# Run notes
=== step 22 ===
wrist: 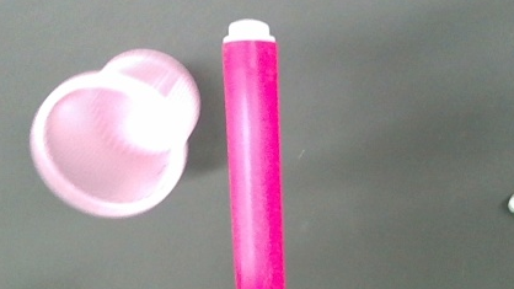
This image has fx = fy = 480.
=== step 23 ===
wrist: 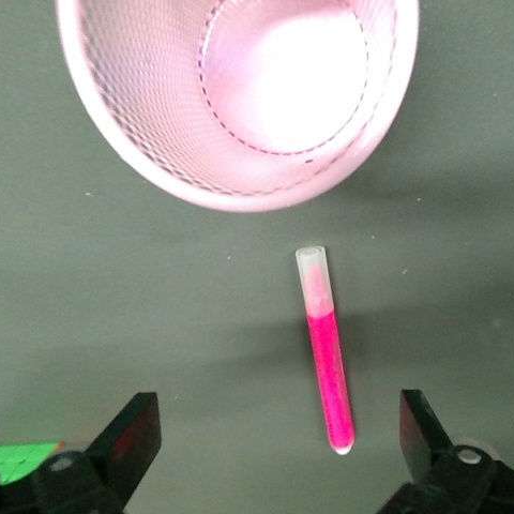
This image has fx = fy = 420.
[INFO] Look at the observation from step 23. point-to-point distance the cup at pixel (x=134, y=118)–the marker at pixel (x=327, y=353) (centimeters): 16.0
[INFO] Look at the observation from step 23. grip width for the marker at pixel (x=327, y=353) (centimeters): 1.6
